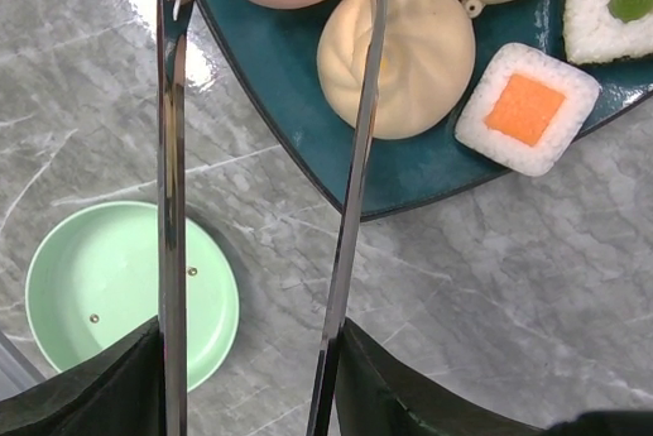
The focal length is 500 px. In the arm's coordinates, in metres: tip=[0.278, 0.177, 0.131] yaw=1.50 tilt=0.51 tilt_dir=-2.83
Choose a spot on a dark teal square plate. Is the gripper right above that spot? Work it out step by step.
Dark teal square plate: at (268, 46)
Where the gripper would land: (308, 211)
Error right in the picture ≈ -0.017 m
Error up in the picture ≈ 0.079 m
Picture right, in the arm's axes = (cos(yaw), sin(yaw)) = (cos(1.50), sin(1.50)) = (0.071, 0.997)
Picture up, in the arm's axes = (-sin(yaw), cos(yaw)) = (-0.997, 0.071)
Move = error right × picture right + error up × picture up = -0.017 × (0.071, 0.997) + 0.079 × (-0.997, 0.071) = (-0.080, -0.011) m
Target = tip + move = (0.278, 0.177) + (-0.080, -0.011) = (0.198, 0.166) m
Length of the move = √((-0.080)² + (-0.011)²) = 0.081 m
Lined up (within 0.02 m)? 0.081 ≥ 0.02, so no
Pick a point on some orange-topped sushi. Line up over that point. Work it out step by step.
Orange-topped sushi: at (532, 100)
Where the gripper would land: (308, 211)
Error right in the picture ≈ 0.088 m
Error up in the picture ≈ 0.060 m
Picture right, in the arm's axes = (cos(yaw), sin(yaw)) = (cos(1.50), sin(1.50)) = (0.071, 0.997)
Picture up, in the arm's axes = (-sin(yaw), cos(yaw)) = (-0.997, 0.071)
Move = error right × picture right + error up × picture up = 0.088 × (0.071, 0.997) + 0.060 × (-0.997, 0.071) = (-0.054, 0.092) m
Target = tip + move = (0.278, 0.177) + (-0.054, 0.092) = (0.224, 0.269) m
Length of the move = √((-0.054)² + 0.092²) = 0.107 m
Lined up before moving (within 0.02 m)? 0.107 ≥ 0.02, so no
